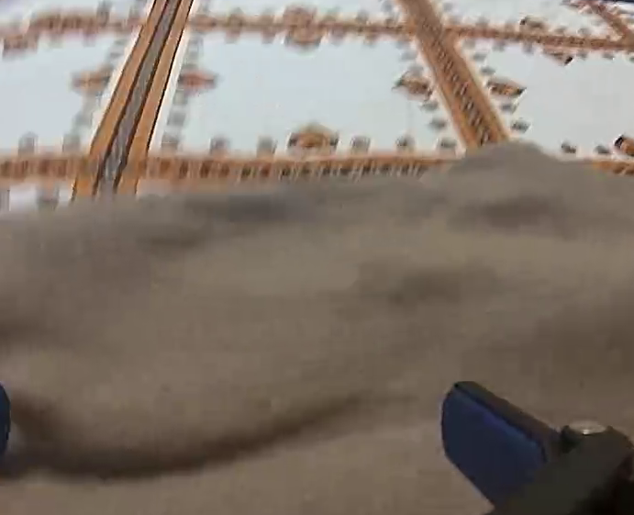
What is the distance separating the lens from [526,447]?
0.107 metres

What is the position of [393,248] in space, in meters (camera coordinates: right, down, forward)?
(0.029, -0.003, 0.259)

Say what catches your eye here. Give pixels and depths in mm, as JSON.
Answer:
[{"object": "patterned bedspread", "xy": [290, 61], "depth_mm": 420}]

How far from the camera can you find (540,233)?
0.277 metres

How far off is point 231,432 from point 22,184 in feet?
0.563

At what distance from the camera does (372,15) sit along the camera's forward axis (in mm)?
496

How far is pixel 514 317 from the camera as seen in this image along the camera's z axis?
24.8cm

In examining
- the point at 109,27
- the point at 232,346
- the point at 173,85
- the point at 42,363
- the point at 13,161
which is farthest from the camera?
the point at 109,27

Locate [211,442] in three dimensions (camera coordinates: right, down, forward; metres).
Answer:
(-0.031, 0.056, 0.198)

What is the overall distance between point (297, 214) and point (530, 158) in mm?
118

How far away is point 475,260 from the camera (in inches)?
10.28

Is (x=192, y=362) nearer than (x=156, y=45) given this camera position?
Yes

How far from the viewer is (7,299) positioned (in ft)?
0.644

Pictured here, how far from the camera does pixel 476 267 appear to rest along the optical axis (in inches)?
10.22

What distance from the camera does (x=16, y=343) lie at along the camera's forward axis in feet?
0.623

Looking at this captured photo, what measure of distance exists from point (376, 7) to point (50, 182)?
0.315m

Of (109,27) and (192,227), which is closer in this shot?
(192,227)

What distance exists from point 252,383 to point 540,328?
0.110 meters
